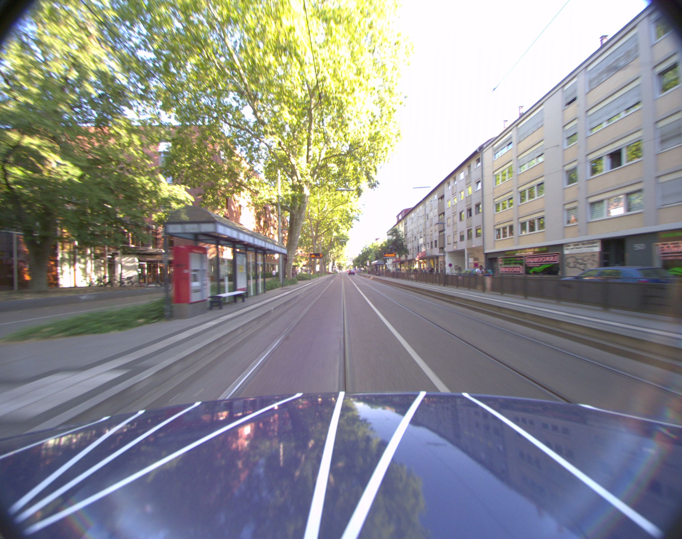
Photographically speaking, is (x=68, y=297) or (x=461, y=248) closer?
(x=68, y=297)

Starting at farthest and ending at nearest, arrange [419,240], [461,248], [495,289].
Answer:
[419,240] > [461,248] > [495,289]

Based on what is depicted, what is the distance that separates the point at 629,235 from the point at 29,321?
27.4m

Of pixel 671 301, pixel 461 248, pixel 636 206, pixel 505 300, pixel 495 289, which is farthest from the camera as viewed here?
pixel 461 248

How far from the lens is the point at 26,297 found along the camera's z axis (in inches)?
458

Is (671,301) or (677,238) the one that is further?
(677,238)

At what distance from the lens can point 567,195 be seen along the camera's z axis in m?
17.1

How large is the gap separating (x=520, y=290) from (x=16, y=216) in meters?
23.9

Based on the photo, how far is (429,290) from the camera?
14.1 meters

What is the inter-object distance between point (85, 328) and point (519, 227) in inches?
1102

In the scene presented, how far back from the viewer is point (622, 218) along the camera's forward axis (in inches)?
544

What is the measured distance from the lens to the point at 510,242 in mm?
23139

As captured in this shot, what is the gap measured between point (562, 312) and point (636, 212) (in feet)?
40.6

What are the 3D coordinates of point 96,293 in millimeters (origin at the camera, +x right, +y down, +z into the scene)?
(-13698, 1206, 13327)

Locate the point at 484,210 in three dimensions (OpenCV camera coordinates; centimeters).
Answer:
(1597, -690, 2690)

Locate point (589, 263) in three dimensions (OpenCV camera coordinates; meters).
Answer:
(16.44, -0.60, 15.95)

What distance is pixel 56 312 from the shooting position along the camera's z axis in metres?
9.63

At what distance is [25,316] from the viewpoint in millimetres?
8733

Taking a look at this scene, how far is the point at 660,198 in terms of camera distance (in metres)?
12.2

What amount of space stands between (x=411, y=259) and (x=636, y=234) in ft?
128

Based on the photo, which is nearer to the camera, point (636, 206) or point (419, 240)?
point (636, 206)

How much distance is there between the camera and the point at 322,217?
43134 mm

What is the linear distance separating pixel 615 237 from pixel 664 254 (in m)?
2.29
